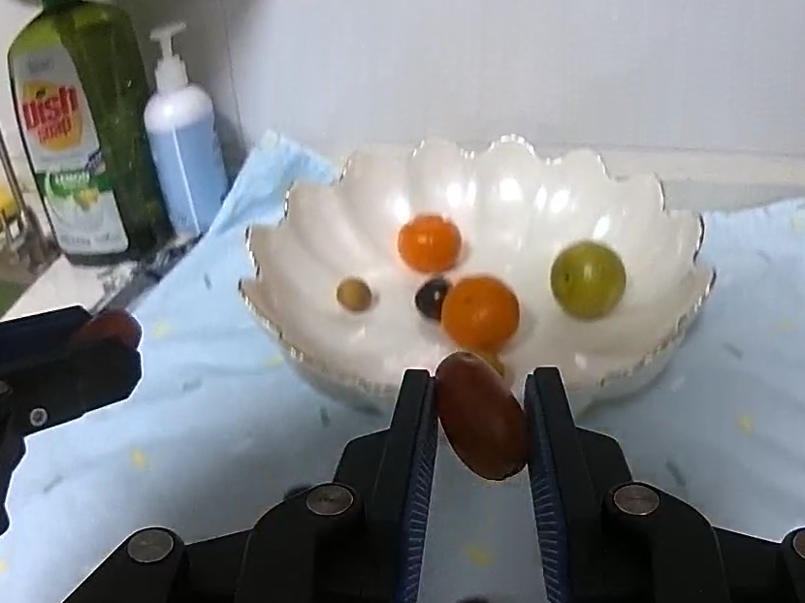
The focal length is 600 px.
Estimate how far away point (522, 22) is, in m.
0.44
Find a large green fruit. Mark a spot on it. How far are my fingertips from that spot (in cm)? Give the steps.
Where the fingertips would meet: at (484, 388), depth ≈ 12.9 cm
Large green fruit: at (589, 280), depth ≈ 35.9 cm
Forward = object depth - fingertip depth = 35.9 - 12.9 = 23.0 cm
Right of the fingertips ≈ 6.5 cm
Down from the fingertips ≈ -0.2 cm
Total distance = sqrt(forward^2 + right^2 + down^2) = sqrt(23.0^2 + 6.5^2 + (-0.2)^2) = 23.9 cm
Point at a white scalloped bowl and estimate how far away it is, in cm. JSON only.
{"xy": [317, 237], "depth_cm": 41.1}
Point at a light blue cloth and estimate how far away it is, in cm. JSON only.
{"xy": [792, 392], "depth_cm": 31.8}
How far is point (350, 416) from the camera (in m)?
0.32
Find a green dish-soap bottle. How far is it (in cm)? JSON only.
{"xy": [84, 130], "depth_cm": 38.5}
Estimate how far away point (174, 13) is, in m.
0.45
